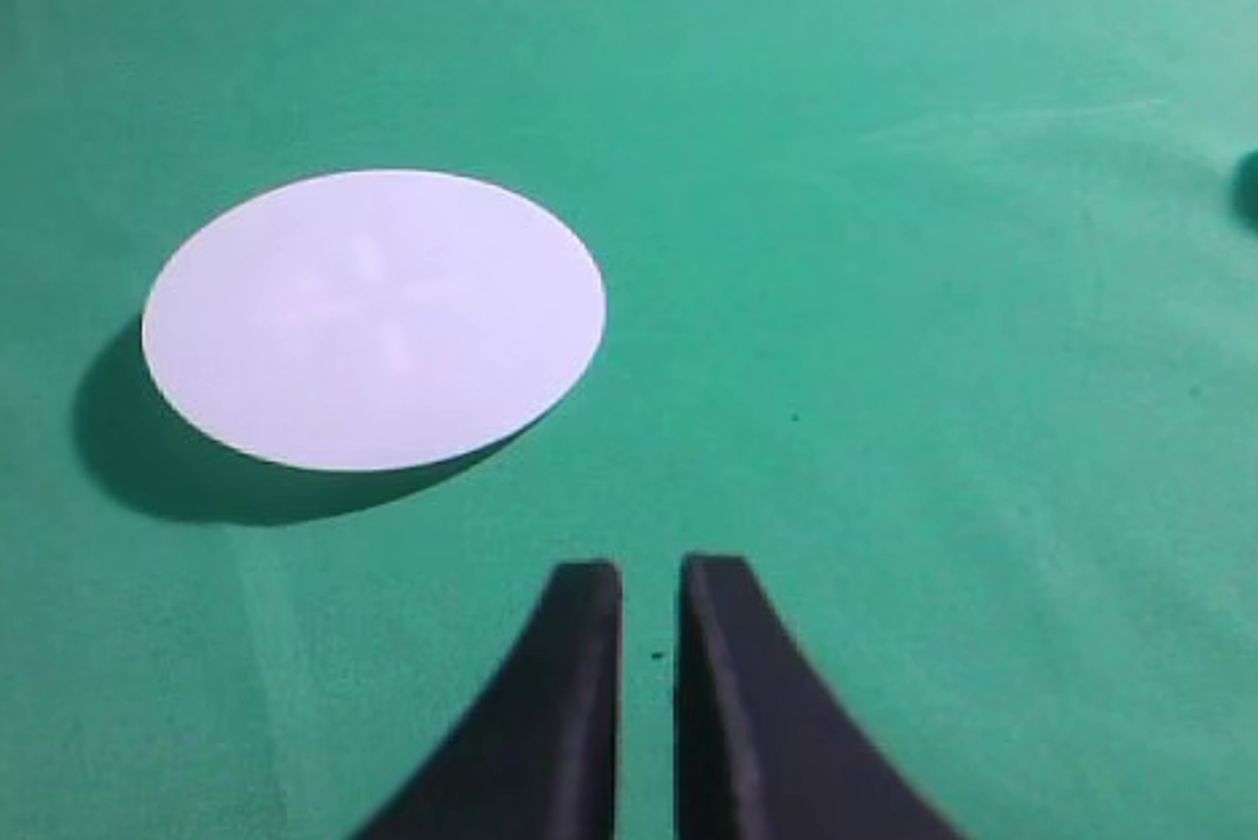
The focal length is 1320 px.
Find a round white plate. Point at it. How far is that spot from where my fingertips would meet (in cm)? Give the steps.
Where the fingertips would meet: at (655, 659), depth ≈ 12.0 cm
Round white plate: at (376, 318), depth ≈ 34.9 cm
Ahead = object depth - fingertip depth = 34.9 - 12.0 = 22.9 cm
Right of the fingertips ≈ -6.9 cm
Down from the fingertips ≈ -3.0 cm
Total distance = √(ahead² + right² + down²) = √(22.9² + (-6.9)² + (-3.0)²) = 24.1 cm
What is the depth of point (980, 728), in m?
0.25
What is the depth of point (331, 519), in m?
0.30
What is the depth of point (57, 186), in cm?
42.5
